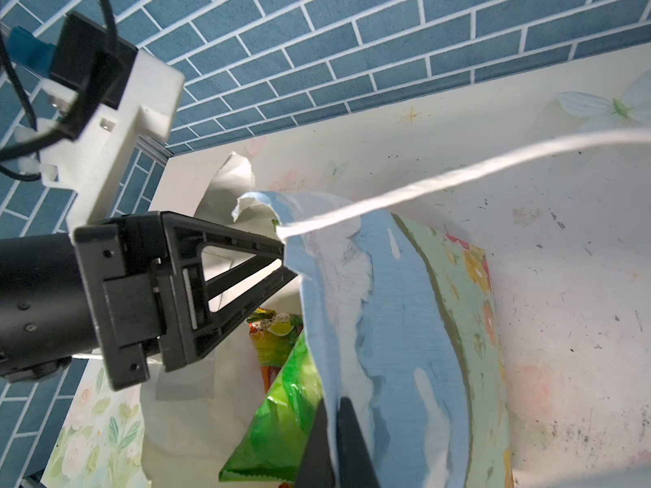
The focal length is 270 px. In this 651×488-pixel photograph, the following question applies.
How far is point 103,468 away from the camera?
0.464m

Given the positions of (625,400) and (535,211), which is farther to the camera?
(535,211)

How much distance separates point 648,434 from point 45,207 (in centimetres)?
95.2

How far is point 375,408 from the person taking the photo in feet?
0.310

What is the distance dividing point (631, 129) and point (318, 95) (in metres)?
0.450

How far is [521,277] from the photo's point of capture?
12.20 inches

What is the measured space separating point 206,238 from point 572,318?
0.351 meters

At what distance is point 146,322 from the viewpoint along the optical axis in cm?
13.6

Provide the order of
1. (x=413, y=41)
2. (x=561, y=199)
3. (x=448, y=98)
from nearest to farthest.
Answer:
(x=561, y=199) < (x=413, y=41) < (x=448, y=98)

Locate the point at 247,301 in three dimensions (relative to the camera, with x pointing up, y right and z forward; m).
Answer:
(-0.035, -0.050, 0.176)

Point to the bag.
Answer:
[400,338]

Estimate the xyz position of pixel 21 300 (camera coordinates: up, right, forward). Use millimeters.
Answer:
(-23, -132, 120)

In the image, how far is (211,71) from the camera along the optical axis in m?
0.531

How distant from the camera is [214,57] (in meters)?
0.505

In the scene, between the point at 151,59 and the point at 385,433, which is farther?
the point at 151,59

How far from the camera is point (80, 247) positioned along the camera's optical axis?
0.388ft

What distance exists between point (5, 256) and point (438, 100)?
0.517 metres

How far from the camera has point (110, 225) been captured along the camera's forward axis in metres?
0.124
